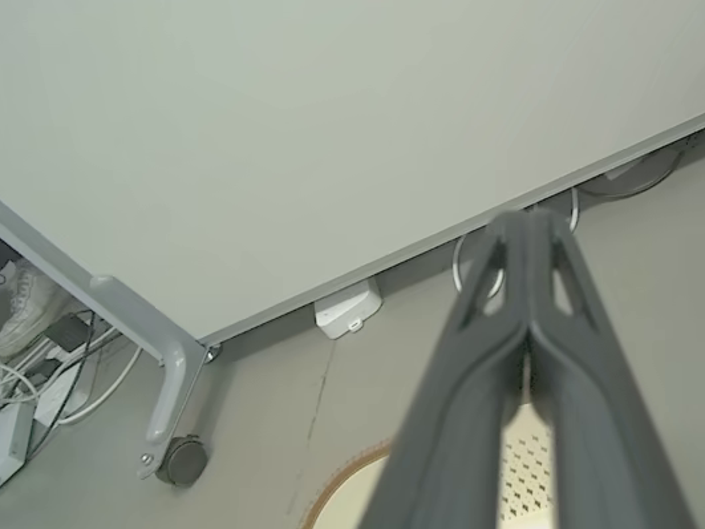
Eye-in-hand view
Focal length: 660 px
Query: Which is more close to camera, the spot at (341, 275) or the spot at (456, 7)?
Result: The spot at (456, 7).
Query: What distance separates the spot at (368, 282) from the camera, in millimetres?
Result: Approximately 988 millimeters.
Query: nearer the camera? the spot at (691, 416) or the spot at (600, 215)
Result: The spot at (691, 416).
